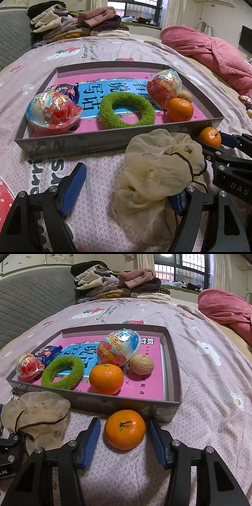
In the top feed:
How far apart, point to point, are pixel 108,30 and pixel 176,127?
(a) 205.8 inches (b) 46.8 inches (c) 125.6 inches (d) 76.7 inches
(b) 46.8 inches
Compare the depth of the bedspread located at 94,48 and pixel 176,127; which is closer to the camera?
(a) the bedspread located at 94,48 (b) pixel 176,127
(b) pixel 176,127
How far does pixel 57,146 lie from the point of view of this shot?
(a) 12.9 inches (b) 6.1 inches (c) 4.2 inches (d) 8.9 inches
(c) 4.2 inches
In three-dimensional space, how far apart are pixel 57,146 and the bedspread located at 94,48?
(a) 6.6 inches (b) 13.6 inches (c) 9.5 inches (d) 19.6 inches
(d) 19.6 inches
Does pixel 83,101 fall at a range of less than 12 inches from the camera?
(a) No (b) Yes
(b) Yes
